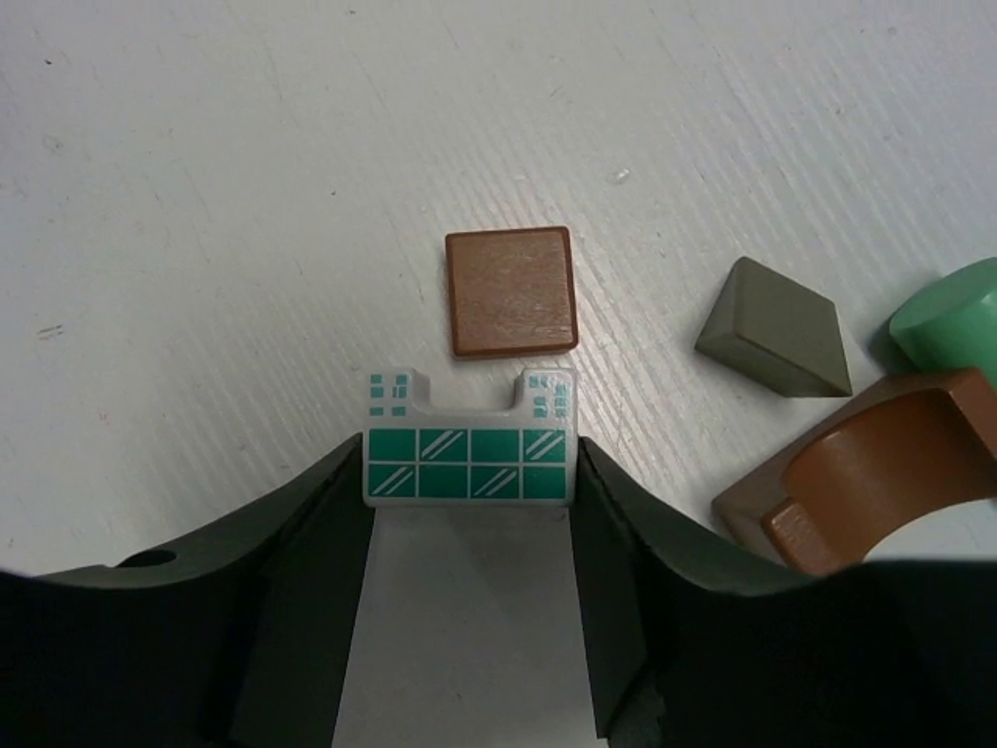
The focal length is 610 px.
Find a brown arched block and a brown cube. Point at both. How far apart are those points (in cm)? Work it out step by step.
Brown arched block: pixel (908, 451), depth ≈ 14.2 cm
Brown cube: pixel (510, 279), depth ≈ 14.4 cm
Offset across the image ≈ 10.2 cm
Depth offset = 14.4 - 14.2 = 0.2 cm
Straight-line distance = √(offset across the image² + depth offset²) = √(10.2² + 0.2²) = 10.2 cm
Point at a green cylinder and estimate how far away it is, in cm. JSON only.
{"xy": [943, 328], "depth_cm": 13.8}
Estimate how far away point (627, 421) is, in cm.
15.7
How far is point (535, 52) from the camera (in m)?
0.162
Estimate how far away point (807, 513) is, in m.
0.139
